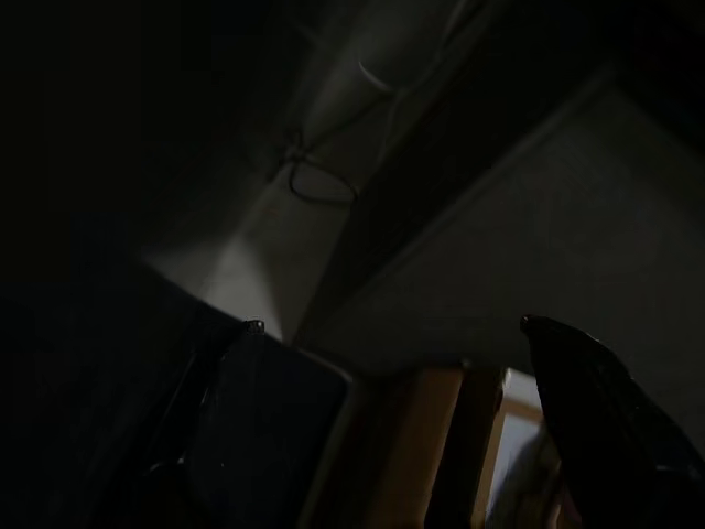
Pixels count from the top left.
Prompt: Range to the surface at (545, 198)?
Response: 0.337 m.

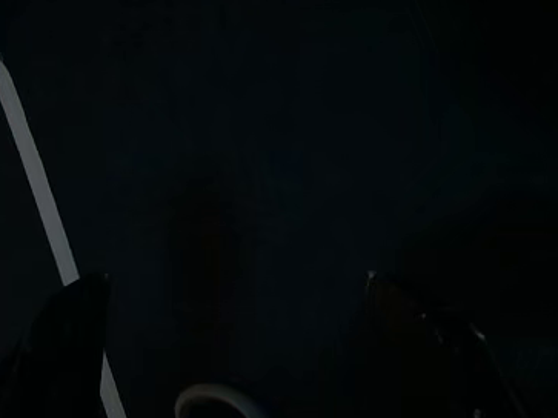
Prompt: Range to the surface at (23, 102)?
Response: 0.528 m.

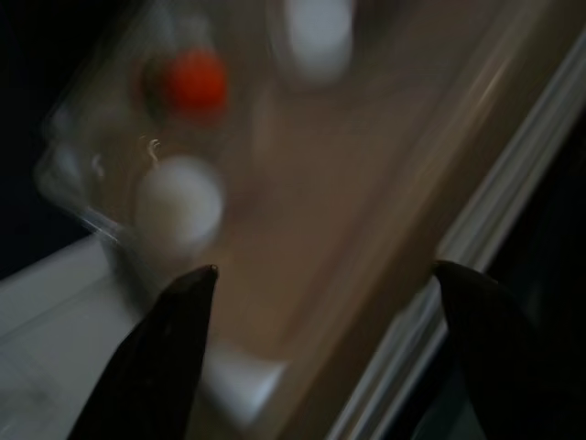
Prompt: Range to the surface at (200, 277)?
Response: 0.090 m.

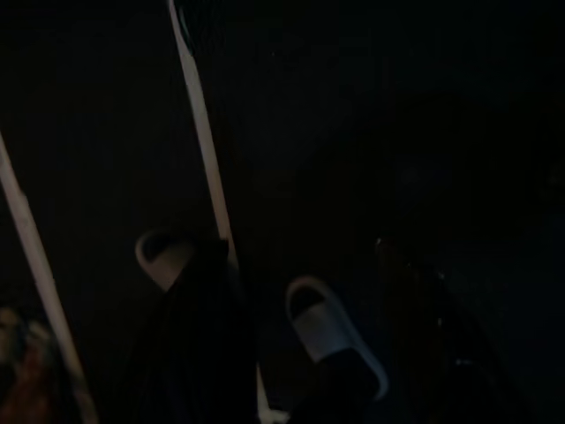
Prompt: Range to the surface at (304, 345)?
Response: 0.520 m.

